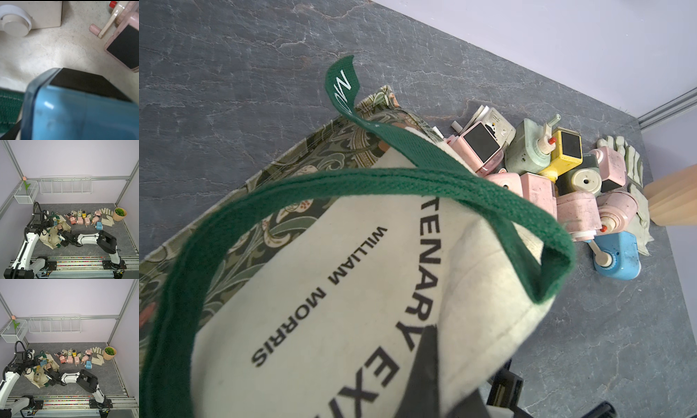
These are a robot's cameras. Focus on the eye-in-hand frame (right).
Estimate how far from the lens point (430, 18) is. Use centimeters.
43.7 cm
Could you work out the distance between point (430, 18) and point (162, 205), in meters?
0.472 m
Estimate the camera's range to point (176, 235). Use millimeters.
251 mm
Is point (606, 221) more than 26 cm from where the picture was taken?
Yes
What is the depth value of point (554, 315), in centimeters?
39.2 cm
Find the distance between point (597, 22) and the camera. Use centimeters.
43.3 cm
